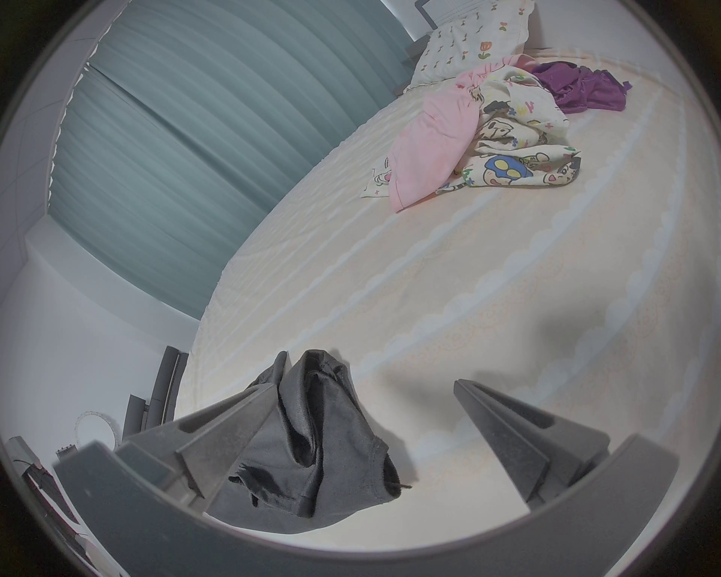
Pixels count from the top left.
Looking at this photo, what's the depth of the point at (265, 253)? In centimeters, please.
58.6cm
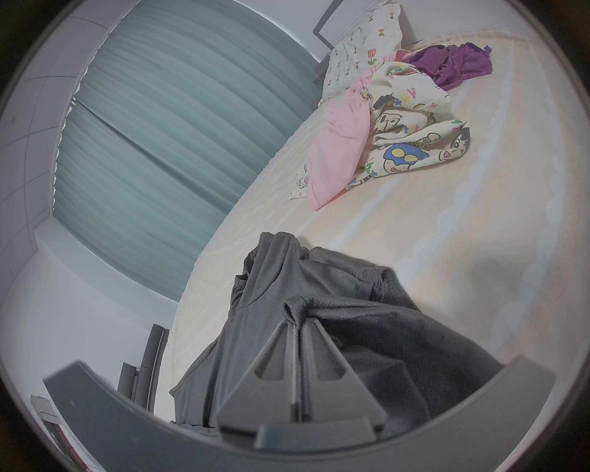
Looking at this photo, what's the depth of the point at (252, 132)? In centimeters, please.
118.8cm
